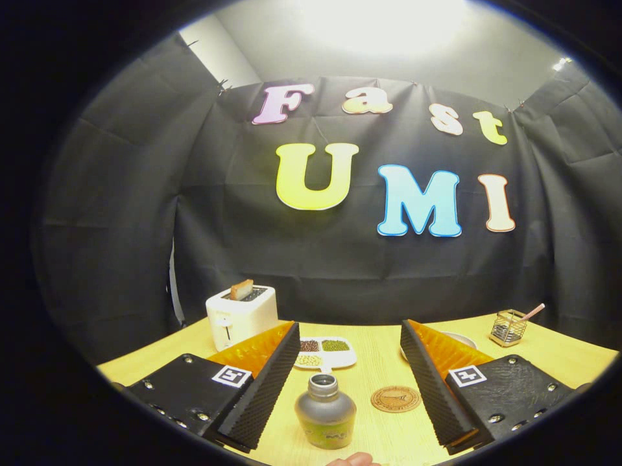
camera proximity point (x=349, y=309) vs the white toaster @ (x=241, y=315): The white toaster @ (x=241, y=315).
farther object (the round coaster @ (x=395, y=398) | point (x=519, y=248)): Point (x=519, y=248).
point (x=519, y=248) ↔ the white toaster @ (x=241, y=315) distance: 1049 millimeters.
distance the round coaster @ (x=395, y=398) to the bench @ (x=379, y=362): 128 millimeters.
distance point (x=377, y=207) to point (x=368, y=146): 278 millimeters.
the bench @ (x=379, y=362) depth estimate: 343 millimeters.
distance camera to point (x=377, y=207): 684 millimeters.
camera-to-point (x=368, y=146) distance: 721 millimeters.
